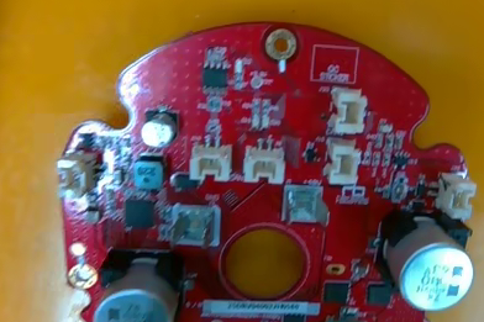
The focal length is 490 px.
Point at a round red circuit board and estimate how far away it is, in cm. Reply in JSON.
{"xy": [259, 217], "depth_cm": 11.0}
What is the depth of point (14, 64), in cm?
10.9
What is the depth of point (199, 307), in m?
0.116
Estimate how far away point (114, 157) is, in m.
0.104
